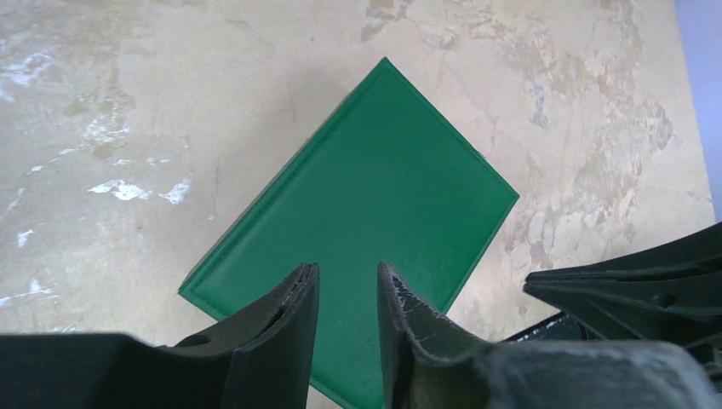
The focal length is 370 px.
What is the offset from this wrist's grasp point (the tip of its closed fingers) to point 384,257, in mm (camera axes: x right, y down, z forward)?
(21, 13, 129)

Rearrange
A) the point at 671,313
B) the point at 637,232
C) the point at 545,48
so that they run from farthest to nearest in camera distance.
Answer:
the point at 637,232
the point at 545,48
the point at 671,313

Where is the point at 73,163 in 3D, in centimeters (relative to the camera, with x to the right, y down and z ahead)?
(-22.6, -3.5, 27.9)

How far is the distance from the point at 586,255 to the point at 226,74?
48.7 cm

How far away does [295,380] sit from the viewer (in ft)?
0.294

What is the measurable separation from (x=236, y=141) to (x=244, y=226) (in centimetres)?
11.5

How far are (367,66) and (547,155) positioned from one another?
26.3 cm

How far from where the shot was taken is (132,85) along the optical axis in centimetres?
29.6

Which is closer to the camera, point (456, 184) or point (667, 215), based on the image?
point (456, 184)

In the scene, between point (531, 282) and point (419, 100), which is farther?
point (419, 100)

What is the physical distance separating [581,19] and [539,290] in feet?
1.485

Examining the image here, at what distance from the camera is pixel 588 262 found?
0.491m

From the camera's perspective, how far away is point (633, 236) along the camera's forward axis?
52.8 centimetres

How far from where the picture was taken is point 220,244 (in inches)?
9.49

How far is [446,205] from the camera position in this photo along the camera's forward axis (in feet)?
0.991

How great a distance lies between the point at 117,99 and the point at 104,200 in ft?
0.270

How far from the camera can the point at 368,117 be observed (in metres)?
0.279

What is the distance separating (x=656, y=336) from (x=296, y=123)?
0.312 m

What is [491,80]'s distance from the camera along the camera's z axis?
1.442 feet

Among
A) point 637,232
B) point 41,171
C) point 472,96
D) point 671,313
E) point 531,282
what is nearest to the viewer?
point 671,313

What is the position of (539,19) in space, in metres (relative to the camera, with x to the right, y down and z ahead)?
(0.227, -0.247, 0.475)

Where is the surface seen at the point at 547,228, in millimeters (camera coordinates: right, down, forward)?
(232, 26, 465)

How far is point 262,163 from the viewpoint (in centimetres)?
33.4

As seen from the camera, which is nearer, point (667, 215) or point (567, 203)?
point (567, 203)

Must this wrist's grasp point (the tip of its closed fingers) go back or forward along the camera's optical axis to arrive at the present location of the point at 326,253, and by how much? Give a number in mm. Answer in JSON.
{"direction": "forward", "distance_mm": 113}

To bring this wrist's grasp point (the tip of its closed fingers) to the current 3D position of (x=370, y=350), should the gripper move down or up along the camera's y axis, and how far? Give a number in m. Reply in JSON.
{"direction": "down", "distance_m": 0.080}

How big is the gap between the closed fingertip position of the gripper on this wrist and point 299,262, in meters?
0.113
